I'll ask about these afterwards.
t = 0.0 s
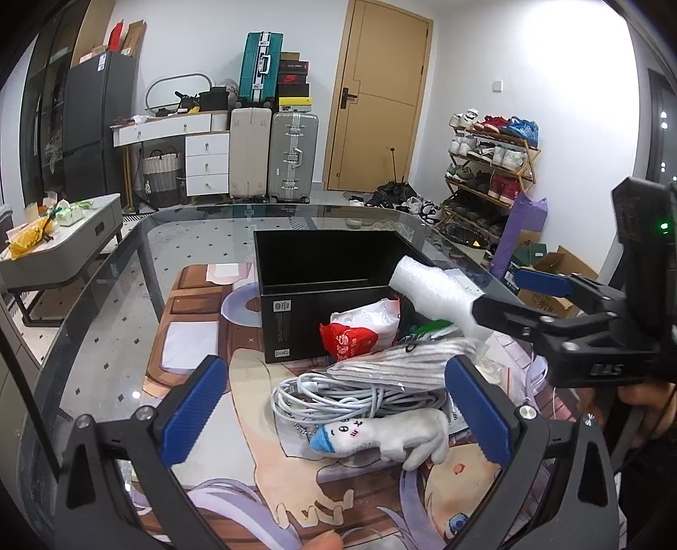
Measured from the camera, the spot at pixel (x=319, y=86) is one hundred eighty-eight centimetres away.
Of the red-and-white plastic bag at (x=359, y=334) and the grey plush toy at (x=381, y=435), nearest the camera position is the grey plush toy.
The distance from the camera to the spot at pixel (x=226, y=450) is fourteen centimetres.
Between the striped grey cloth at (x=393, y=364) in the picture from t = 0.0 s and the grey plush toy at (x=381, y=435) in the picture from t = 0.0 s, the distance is five centimetres.
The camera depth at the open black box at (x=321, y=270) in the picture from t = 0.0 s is thirty-two centimetres.
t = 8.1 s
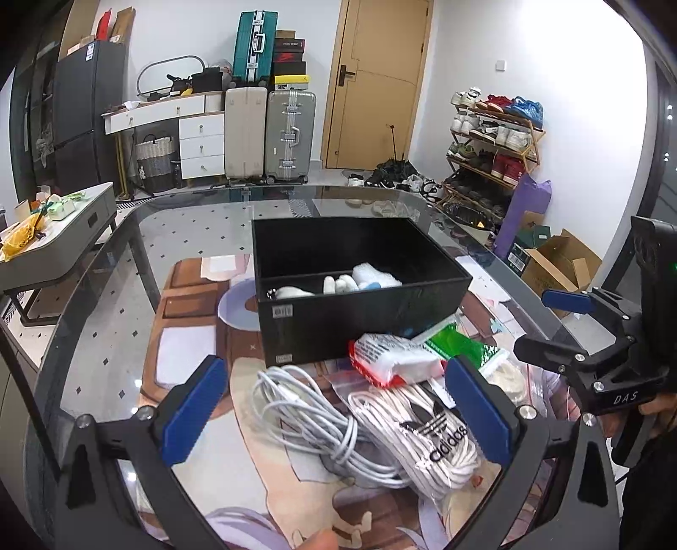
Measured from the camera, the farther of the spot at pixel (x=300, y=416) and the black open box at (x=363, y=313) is the black open box at (x=363, y=313).
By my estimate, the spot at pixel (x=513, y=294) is thirty-three centimetres from the camera.
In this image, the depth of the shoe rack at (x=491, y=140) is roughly one hundred twenty-two centimetres.
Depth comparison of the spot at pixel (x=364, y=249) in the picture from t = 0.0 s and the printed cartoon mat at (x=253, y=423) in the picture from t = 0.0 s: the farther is the spot at pixel (x=364, y=249) in the picture from t = 0.0 s.
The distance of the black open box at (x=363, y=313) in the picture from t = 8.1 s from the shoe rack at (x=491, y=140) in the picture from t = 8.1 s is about one hundred sixty-five centimetres.
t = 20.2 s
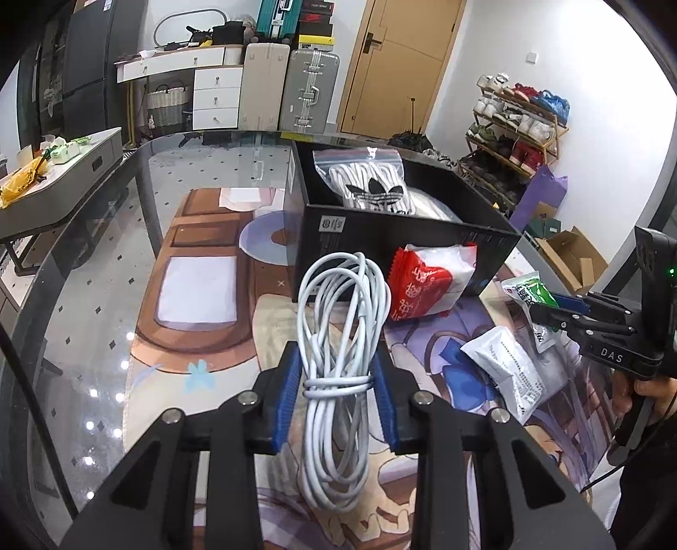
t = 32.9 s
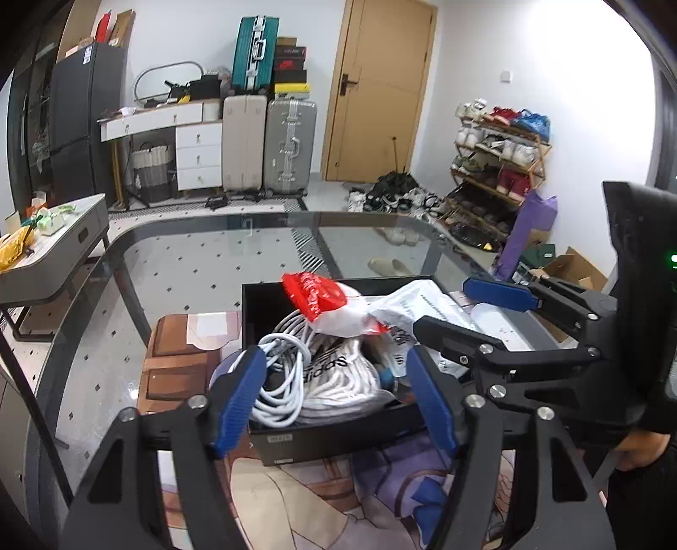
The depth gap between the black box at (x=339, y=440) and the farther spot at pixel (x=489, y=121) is one hundred six centimetres.
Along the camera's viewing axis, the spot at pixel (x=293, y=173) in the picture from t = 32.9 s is one hundred seventy-six centimetres out.
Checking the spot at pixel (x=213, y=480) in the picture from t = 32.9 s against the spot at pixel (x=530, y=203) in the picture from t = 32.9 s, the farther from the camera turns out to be the spot at pixel (x=530, y=203) in the picture from t = 32.9 s.
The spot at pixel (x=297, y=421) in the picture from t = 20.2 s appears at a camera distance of twelve centimetres.
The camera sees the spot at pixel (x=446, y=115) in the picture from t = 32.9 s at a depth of one hundred eighty-nine centimetres.
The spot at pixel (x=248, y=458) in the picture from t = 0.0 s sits fourteen centimetres from the camera.
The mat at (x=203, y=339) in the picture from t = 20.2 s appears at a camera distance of fourteen centimetres.
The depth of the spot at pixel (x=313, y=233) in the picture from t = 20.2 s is thirteen centimetres.
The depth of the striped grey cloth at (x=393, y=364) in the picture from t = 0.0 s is sixteen centimetres.
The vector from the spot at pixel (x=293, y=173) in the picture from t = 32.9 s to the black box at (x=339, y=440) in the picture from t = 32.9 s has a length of one hundred eighty-eight centimetres.
